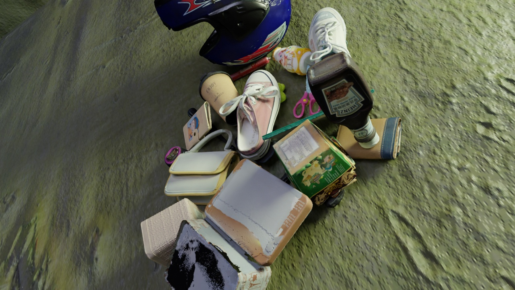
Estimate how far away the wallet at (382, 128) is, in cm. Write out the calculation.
Opposite edges: (336, 138), (401, 138)
Physical size: about 12.0 cm
Size in the image = 401 - 336 = 65 px
Focal length: about 370 px
Distance from the camera = focal length * physical size / size in the image = 370 * 12.0 / 65 = 68.3 cm
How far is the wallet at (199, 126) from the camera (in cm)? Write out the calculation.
Opposite edges: (206, 101), (188, 150)
Physical size: about 12.9 cm
Size in the image = sqrt((206 - 188)^2 + (150 - 101)^2) = 52 px
Distance from the camera = focal length * physical size / size in the image = 370 * 12.9 / 52 = 91.8 cm
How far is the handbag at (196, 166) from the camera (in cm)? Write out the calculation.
Opposite edges: (228, 129), (177, 200)
Physical size: about 19.6 cm
Size in the image = sqrt((228 - 177)^2 + (200 - 129)^2) = 87 px
Distance from the camera = focal length * physical size / size in the image = 370 * 19.6 / 87 = 83.4 cm
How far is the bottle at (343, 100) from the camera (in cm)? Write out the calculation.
Opposite edges: (323, 58), (372, 146)
Physical size: about 16.3 cm
Size in the image = sqrt((372 - 323)^2 + (146 - 58)^2) = 101 px
Distance from the camera = focal length * physical size / size in the image = 370 * 16.3 / 101 = 59.7 cm
